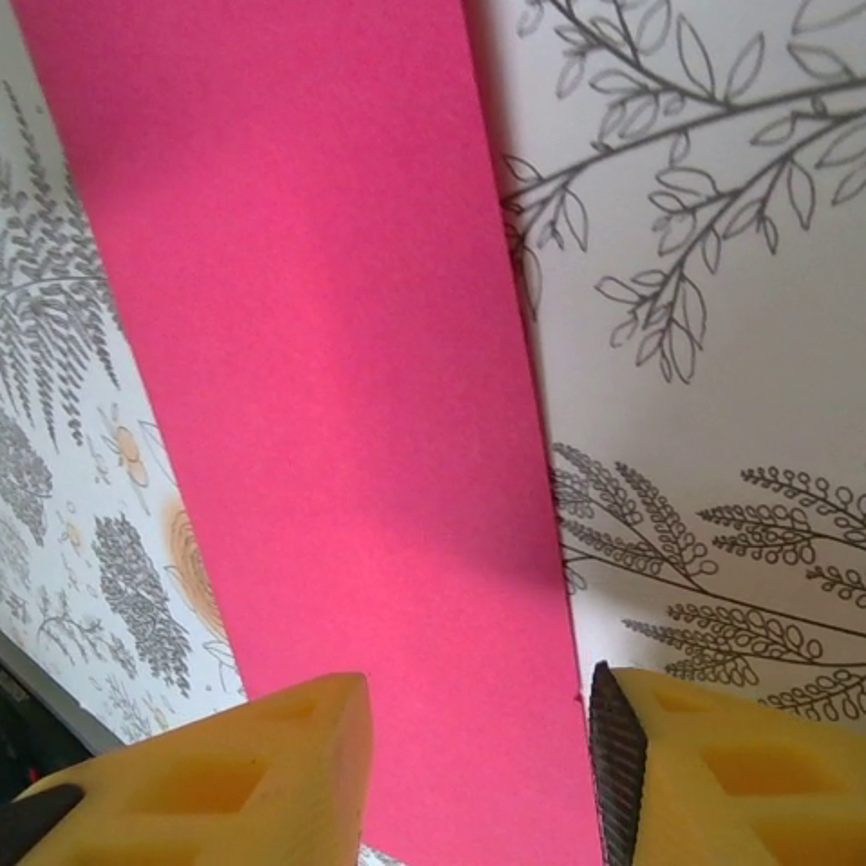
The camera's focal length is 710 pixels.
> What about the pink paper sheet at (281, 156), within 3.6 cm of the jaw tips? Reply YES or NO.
NO
